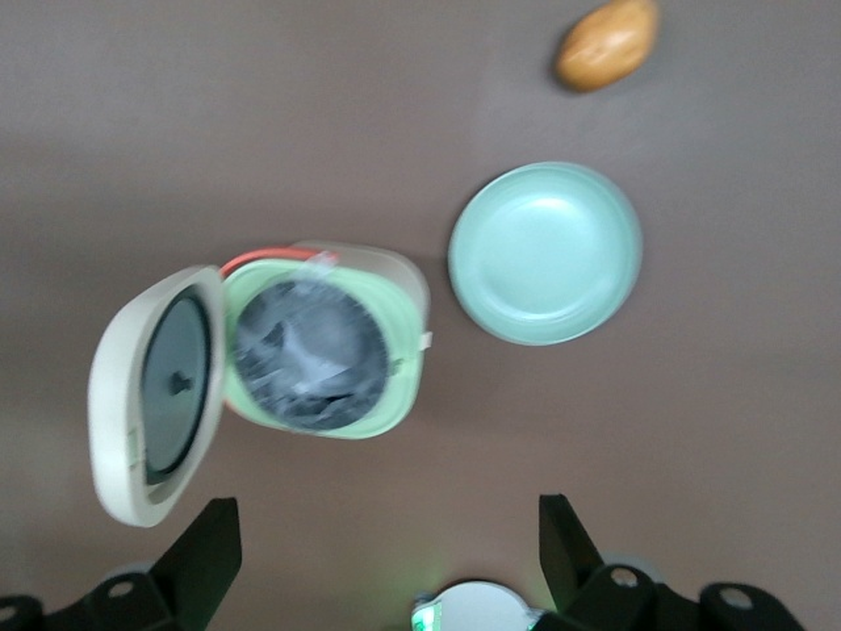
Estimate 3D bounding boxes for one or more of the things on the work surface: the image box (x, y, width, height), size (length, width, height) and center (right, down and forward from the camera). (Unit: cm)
- light blue plate: [449, 163, 192, 183], [20.0, 19.5, 2.1], [13.6, -6.6, 56.3] cm

